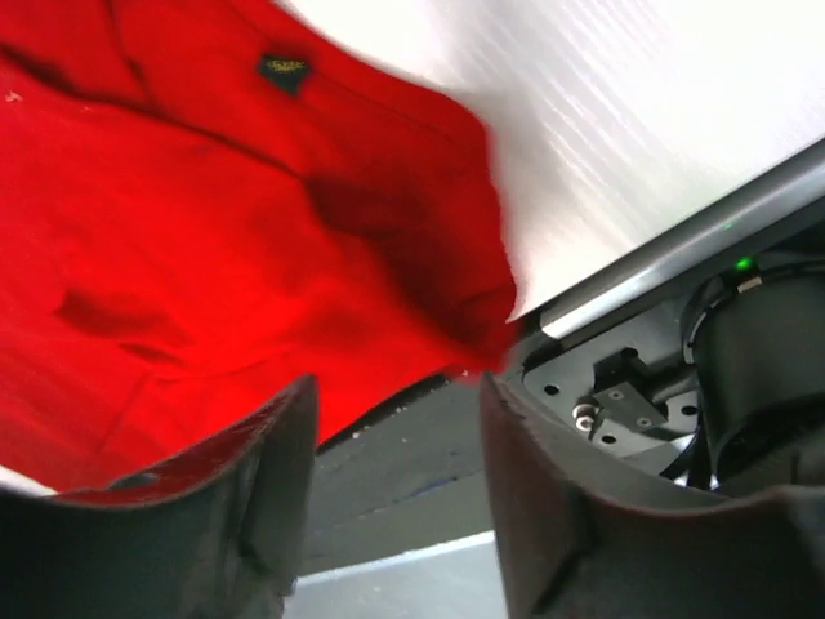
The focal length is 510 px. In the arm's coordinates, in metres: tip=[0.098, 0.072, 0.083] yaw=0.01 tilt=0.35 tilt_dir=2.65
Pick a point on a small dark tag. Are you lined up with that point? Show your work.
Small dark tag: pixel (288, 74)
Spot straight below the gripper: (456, 255)
Gap right in the picture ≈ -0.063 m
Gap up in the picture ≈ 0.063 m
Picture right, in the arm's axes = (cos(yaw), sin(yaw)) = (cos(0.01), sin(0.01)) = (1.000, 0.010)
Picture up, in the arm's axes = (-sin(yaw), cos(yaw)) = (-0.010, 1.000)
Move = gap right · picture right + gap up · picture up = -0.063 · (1.000, 0.010) + 0.063 · (-0.010, 1.000) = (-0.064, 0.062) m
Goal = tip + move = (0.098, 0.072) + (-0.064, 0.062) = (0.034, 0.134) m
Distance to move = √((-0.064)² + 0.062²) = 0.089 m
Lined up (within 0.02 m)? 0.089 ≥ 0.02, so no
